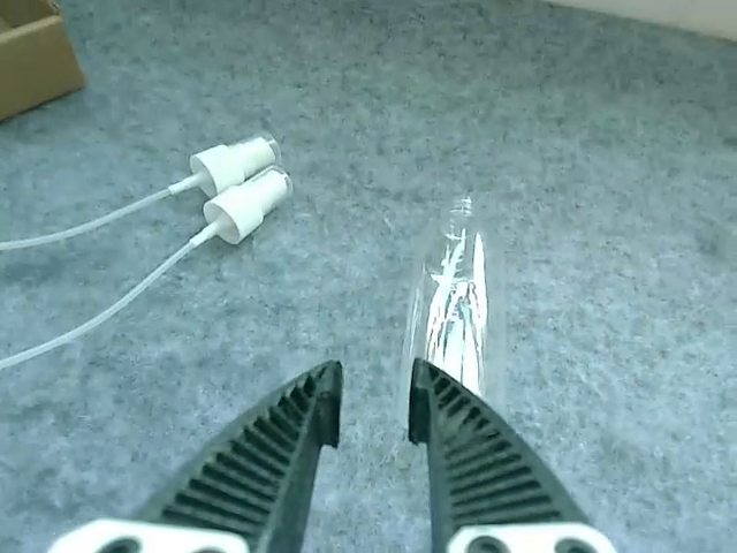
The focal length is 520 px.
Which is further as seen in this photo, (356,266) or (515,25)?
(515,25)

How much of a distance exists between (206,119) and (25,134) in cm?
8.9

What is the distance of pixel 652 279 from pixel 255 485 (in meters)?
0.246

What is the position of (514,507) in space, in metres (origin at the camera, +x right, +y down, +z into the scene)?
(0.021, 0.036, 0.082)

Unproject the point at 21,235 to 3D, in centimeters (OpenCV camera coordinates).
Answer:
(-16.2, -1.9, 23.3)

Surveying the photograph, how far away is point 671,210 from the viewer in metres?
0.300

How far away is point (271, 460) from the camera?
0.307ft

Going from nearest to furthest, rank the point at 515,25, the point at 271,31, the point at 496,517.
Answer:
1. the point at 496,517
2. the point at 271,31
3. the point at 515,25

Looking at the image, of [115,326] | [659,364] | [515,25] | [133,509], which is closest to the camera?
[133,509]

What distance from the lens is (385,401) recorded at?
21.4 cm

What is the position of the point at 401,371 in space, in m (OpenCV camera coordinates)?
(0.008, 0.040, 0.222)

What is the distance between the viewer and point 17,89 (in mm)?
259

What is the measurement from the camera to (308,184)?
0.893 ft

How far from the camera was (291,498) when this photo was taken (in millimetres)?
91

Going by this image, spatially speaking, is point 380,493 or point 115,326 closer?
point 380,493

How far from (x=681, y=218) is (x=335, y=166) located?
0.198 metres

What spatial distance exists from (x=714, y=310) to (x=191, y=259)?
25.9 cm

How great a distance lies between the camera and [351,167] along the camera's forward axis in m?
0.283

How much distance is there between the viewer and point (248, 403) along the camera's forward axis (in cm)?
20.7

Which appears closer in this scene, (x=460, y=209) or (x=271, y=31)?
(x=460, y=209)

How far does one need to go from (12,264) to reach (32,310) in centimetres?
2.7

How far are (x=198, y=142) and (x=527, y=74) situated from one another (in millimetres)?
219

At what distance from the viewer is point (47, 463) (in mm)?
185
